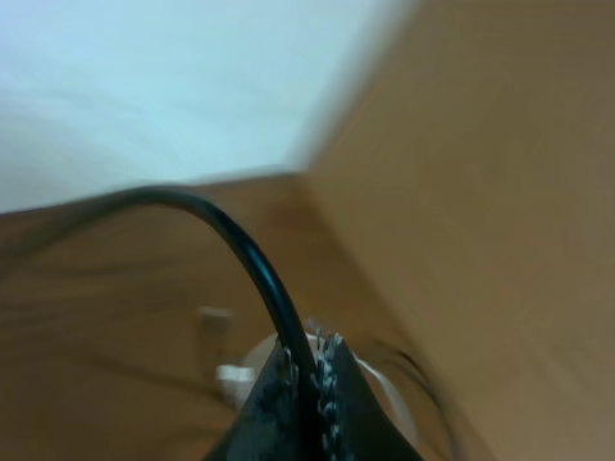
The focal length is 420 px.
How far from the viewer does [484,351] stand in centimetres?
51.6

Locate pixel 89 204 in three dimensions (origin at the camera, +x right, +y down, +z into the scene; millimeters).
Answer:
(-256, -31, 484)

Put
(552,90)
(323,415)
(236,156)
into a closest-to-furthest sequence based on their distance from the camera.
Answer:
(323,415) → (552,90) → (236,156)

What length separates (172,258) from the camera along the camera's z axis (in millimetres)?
495

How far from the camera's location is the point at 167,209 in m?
0.537

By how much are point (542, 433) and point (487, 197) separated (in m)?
0.292

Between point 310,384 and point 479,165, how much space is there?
0.436m

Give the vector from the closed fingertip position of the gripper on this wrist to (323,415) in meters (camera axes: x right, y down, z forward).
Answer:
(0.003, -0.006, -0.031)

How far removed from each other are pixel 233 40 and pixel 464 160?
0.280 metres

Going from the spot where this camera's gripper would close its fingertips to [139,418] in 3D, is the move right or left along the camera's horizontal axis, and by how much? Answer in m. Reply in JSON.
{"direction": "left", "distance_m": 0.152}

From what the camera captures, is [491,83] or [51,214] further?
[51,214]

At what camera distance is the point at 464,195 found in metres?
0.476

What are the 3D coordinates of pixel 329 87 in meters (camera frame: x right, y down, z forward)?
(0.031, -0.194, 0.564)

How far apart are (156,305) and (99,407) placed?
0.380ft

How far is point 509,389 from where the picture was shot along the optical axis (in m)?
0.507

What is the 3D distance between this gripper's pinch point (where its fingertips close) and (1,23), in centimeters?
33.6

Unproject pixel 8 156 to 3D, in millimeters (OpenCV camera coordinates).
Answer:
(-270, -66, 369)

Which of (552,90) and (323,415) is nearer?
(323,415)

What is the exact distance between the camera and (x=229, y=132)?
54.4cm

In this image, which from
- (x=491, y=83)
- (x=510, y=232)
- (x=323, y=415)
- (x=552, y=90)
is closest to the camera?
(x=323, y=415)

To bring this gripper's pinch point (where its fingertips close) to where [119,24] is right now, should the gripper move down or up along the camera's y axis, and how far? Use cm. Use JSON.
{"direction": "up", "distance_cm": 20.4}

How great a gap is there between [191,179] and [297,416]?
0.542 m

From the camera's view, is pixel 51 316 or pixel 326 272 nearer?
pixel 51 316

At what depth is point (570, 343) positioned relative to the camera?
44.3 cm

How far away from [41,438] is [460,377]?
0.472 metres

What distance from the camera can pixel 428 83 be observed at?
0.465 meters

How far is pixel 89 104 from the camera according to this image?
1.240ft
